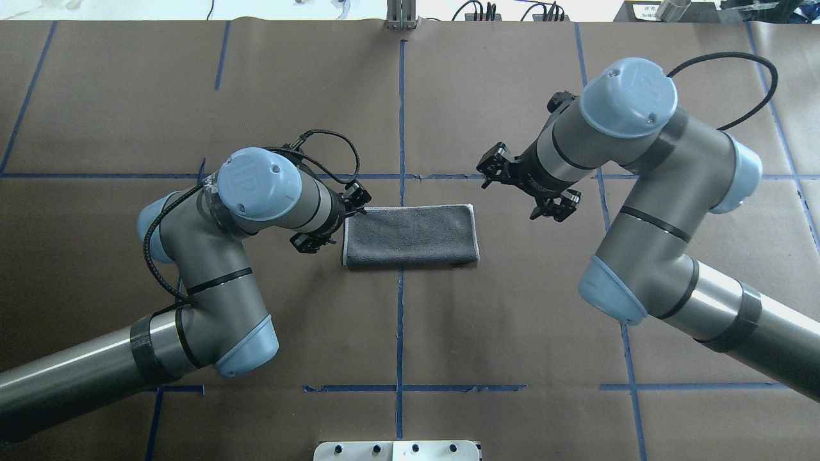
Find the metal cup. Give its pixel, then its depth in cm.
(669, 11), 107.7 cm
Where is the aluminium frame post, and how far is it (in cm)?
(401, 14), 99.2 cm
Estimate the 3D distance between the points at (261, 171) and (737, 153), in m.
0.48
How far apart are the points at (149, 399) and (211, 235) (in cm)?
42.3
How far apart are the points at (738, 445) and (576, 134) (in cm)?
63.7
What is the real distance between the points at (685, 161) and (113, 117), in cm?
103.6
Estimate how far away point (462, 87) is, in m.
0.98
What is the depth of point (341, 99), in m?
0.96
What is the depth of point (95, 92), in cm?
96.1
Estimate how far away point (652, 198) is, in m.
0.46
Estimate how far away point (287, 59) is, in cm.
99.5
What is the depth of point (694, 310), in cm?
45.3
